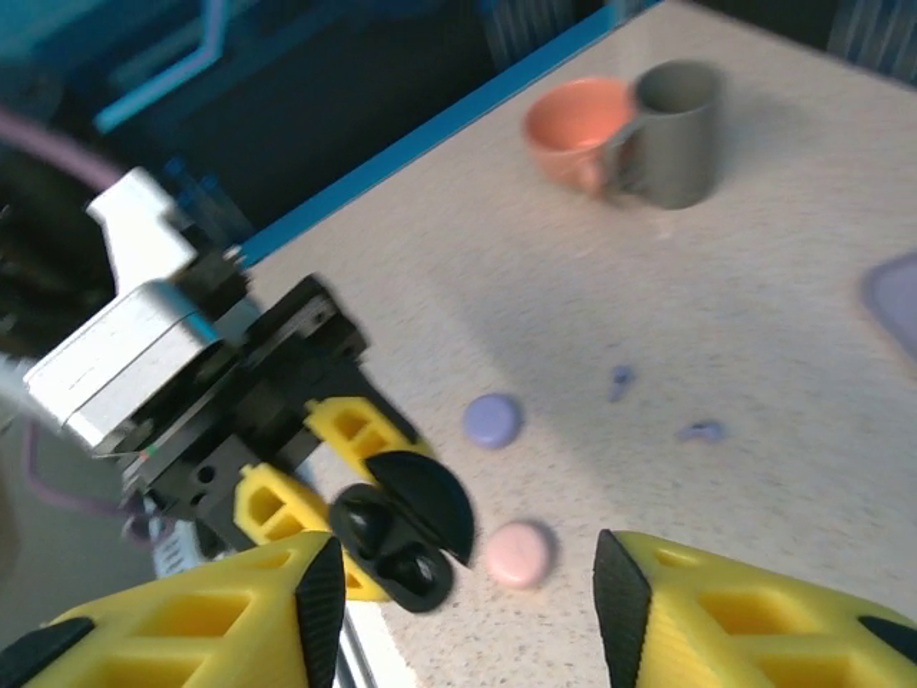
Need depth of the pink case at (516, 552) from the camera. 0.416 meters
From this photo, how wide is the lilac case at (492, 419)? 0.051 meters
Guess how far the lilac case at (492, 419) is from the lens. 0.483 meters
